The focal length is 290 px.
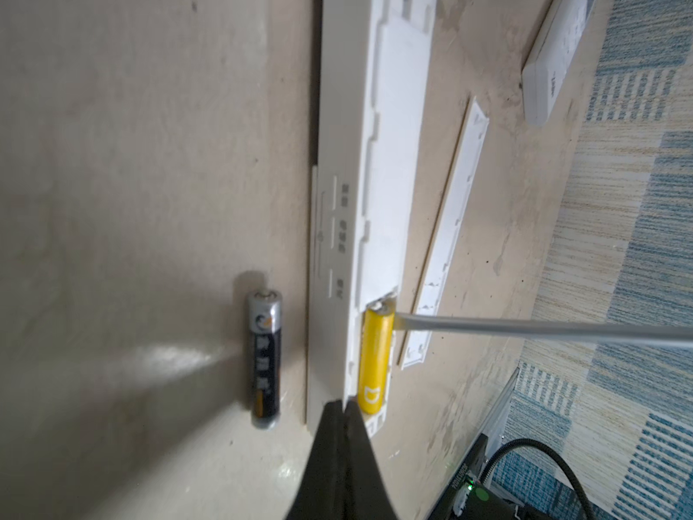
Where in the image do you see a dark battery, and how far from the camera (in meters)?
[264,360], 0.088 meters

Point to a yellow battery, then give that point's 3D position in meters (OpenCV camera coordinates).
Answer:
(375, 355), at (0.009, 0.030, 0.100)

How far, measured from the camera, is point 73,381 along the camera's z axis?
61 mm

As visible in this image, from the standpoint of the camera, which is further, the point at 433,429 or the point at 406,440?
the point at 433,429

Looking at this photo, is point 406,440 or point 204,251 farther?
point 406,440

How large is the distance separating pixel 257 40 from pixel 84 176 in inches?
1.92

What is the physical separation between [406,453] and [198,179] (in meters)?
0.235

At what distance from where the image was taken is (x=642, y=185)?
18.18 inches

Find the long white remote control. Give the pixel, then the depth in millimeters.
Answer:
(337, 270), 91 millimeters

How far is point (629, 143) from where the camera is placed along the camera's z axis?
465mm

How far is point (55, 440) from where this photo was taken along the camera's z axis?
6.1 cm

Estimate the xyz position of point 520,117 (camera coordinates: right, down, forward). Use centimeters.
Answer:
(14.2, -11.0, 23.8)

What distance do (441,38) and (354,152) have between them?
0.094 m

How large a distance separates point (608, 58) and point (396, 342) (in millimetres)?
603

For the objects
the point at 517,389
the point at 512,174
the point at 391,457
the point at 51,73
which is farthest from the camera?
the point at 517,389

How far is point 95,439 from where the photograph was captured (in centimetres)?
6.7

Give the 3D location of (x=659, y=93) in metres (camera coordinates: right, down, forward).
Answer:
(0.468, -0.233, 0.438)

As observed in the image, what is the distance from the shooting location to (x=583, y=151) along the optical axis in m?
0.500

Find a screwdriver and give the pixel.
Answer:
[572,330]

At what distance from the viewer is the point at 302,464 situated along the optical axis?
0.130m

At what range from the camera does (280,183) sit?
8.6cm
